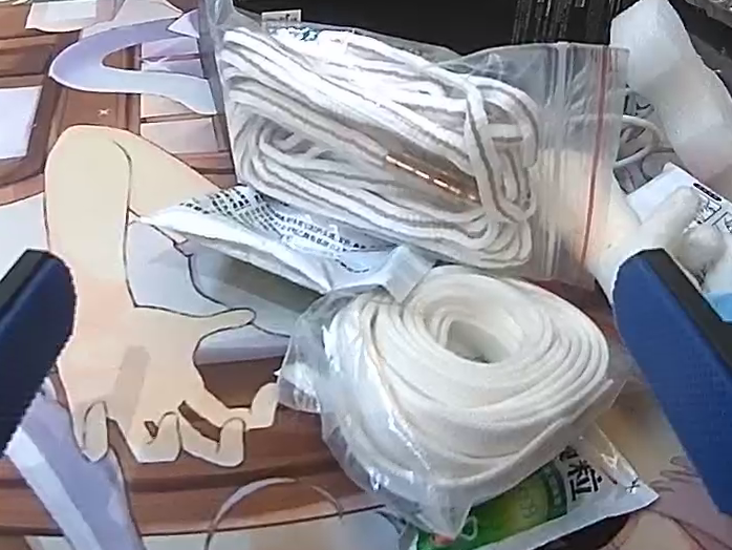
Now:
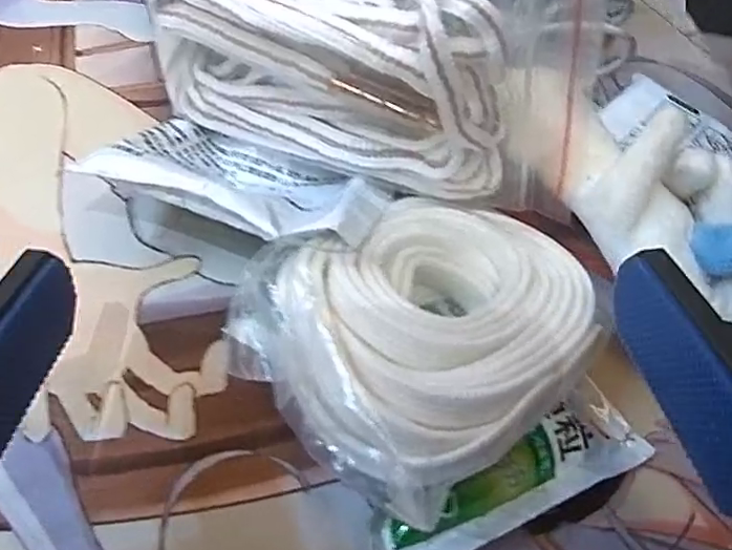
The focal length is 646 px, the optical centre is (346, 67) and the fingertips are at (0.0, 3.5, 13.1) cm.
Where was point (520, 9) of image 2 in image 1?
[552, 102]
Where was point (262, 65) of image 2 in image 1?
[325, 141]
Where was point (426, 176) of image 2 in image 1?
[464, 246]
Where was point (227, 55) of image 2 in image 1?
[292, 130]
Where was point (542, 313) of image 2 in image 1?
[561, 365]
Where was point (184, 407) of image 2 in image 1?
[234, 439]
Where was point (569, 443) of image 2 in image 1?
[580, 484]
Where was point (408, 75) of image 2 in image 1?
[454, 155]
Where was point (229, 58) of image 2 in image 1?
[294, 133]
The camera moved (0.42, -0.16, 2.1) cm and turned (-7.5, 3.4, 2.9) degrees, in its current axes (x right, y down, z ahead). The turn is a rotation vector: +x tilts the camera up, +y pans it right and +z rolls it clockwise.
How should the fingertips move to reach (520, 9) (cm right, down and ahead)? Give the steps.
In image 1: (552, 102)
Lens distortion: too large to triangulate
Estimated depth ≈ 12.9 cm
Right of the camera = (x - centre x) × depth / focal length = (520 - 346) × 12.9 / 646 = 3.5 cm
Down from the camera = (y - centre y) × depth / focal length = (9 - 67) × 12.9 / 646 = -1.2 cm
From the fingertips = (right, down, depth) - fingertips = (3.5, -1.2, 12.9) - (0.0, 3.5, 13.1) = (3.5, -4.7, -0.2) cm
Would the fingertips close on that exact spot? no
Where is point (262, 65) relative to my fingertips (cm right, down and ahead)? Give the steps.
In image 1: (325, 141)
Lens distortion: small
Corrected for the turn = (325, 141) rotated by (7.5, -3.4, -2.9) degrees = (288, 58)
Disparity in x = 288 - 262 = 26 px
Pixels from centre = 288 - 346 = -58 px
Depth = (focal length × move right - pixels from centre × move ahead) / disparity = (646 × 0.42 - (-58) × 2.1) / 26 = (271.32 - (-121.8)) / 26 = 393.12 / 26 = 15.1 cm
Right of the camera = (x - centre x) × depth / focal length = (262 - 346) × 15.1 / 646 = -2.0 cm
Down from the camera = (y - centre y) × depth / focal length = (65 - 67) × 15.1 / 646 = 0.0 cm
From the fingertips = (right, down, depth) - fingertips = (-2.0, 0.0, 15.1) - (0.0, 3.5, 13.1) = (-2.0, -3.5, 2.0) cm
Would the fingertips close on that exact spot? no
